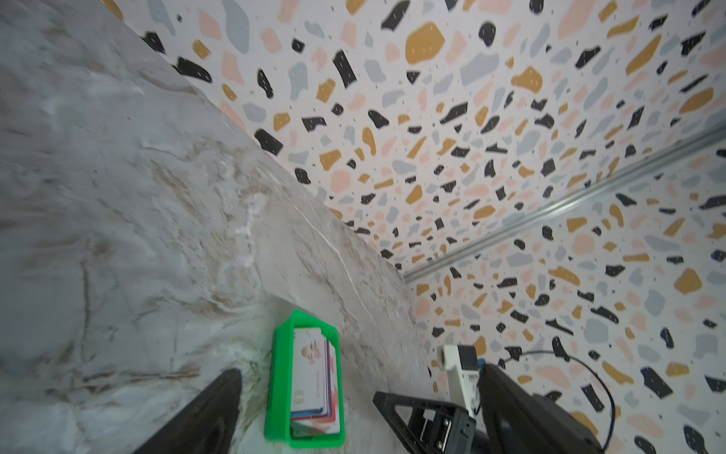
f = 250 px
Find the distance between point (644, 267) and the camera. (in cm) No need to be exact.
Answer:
66 cm
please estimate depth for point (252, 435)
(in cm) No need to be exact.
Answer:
25 cm
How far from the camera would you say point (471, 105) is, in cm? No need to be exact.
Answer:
52 cm
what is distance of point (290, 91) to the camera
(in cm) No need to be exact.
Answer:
44 cm
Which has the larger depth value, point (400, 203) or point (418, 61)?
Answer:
point (400, 203)
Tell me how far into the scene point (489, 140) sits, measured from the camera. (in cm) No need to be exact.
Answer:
59 cm
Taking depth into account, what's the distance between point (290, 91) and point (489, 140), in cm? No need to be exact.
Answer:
45 cm
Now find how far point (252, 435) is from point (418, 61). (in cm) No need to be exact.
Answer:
55 cm
